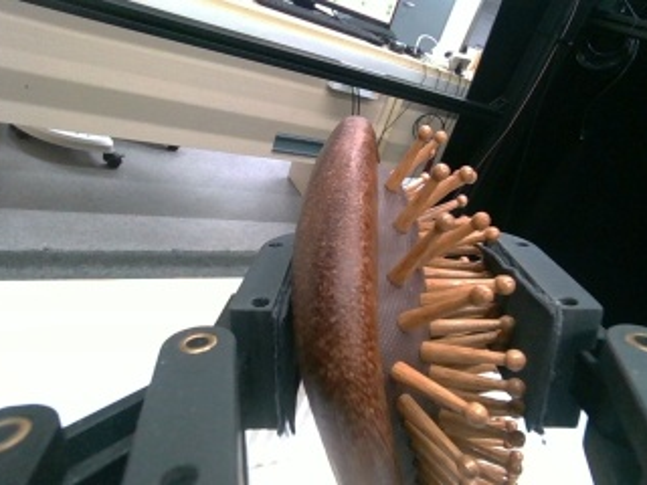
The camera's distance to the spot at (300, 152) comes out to one hundred forty-nine centimetres.
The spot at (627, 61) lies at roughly one hundred fourteen centimetres from the camera.
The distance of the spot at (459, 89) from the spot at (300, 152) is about sixty-one centimetres.
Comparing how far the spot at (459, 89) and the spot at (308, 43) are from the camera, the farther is the spot at (459, 89).
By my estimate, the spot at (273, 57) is ninety-three centimetres from the camera.
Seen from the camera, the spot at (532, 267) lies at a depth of nine centimetres.
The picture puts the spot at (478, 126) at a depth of one hundred thirty centimetres.
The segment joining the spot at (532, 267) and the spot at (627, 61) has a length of one hundred forty centimetres.
